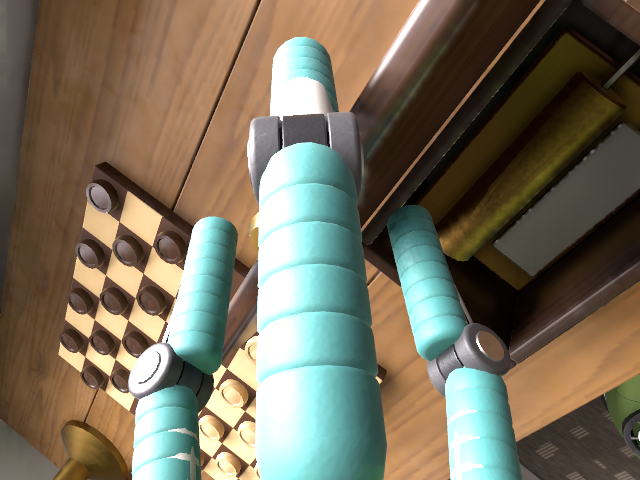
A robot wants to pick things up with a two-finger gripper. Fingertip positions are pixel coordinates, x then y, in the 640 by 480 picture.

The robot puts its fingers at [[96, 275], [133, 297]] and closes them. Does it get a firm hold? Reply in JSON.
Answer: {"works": false, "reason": "slips"}

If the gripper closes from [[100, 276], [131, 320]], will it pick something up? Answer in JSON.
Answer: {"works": true}

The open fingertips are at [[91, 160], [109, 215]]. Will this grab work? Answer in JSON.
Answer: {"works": true}

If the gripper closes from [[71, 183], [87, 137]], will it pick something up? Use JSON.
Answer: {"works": false, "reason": "misses"}

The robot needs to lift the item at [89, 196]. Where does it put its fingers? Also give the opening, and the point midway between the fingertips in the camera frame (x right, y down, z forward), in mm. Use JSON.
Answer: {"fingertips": [[93, 210], [116, 172]], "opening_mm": 59, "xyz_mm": [-186, -41, 419]}

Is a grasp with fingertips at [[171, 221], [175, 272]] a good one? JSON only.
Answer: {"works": true}

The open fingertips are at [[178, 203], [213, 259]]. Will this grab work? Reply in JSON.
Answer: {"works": false, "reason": "misses"}

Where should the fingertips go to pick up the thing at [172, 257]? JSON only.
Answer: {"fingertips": [[154, 221], [187, 272]]}

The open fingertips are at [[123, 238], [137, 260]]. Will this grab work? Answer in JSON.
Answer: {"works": false, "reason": "too_narrow"}

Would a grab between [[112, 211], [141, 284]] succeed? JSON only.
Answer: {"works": false, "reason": "blocked"}

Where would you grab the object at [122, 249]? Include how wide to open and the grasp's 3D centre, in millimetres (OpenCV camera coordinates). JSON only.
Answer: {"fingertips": [[114, 224], [145, 273]], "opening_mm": 51, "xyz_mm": [-171, 9, 437]}

